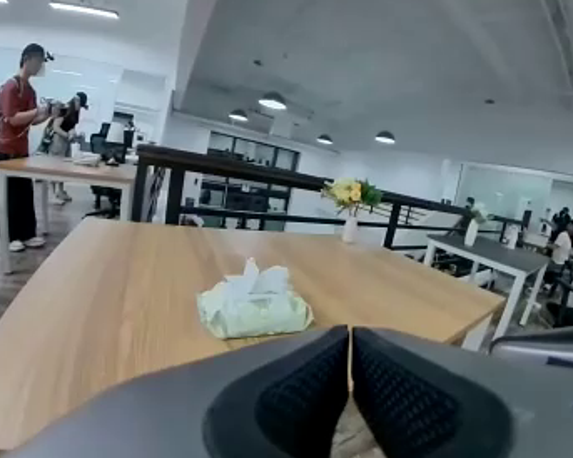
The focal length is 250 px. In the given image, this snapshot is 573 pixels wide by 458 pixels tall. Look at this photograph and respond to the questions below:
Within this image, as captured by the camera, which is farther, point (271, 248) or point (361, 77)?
point (361, 77)

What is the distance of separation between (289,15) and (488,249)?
4132 mm

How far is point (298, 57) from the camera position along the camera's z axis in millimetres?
4326

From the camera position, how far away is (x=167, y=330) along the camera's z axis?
38.8 centimetres

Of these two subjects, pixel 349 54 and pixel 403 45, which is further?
pixel 349 54

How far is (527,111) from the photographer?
315.7cm

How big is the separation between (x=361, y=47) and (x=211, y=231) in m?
4.279

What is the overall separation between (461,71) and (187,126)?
6218mm

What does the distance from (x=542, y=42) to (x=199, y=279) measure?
446.7 cm

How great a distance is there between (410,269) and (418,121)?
5427 mm

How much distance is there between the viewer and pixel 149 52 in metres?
3.971

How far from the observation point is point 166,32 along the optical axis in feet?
12.467

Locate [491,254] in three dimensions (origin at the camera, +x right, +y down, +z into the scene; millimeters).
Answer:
(1444, 222, 1432)

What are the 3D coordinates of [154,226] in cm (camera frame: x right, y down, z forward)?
(-46.0, -0.3, 87.2)

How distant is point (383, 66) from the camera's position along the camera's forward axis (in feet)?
12.804

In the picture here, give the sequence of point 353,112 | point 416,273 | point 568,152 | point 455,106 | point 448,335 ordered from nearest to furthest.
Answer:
point 448,335, point 416,273, point 568,152, point 455,106, point 353,112

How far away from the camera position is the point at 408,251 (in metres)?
1.945

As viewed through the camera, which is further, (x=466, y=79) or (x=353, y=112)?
(x=353, y=112)

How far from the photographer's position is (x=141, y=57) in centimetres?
397.0

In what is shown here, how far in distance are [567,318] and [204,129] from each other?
24.146ft

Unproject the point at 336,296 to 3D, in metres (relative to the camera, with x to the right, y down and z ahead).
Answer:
(0.117, 0.166, 0.598)

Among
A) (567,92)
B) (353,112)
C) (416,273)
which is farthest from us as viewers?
(353,112)

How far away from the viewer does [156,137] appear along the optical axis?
15.314 feet
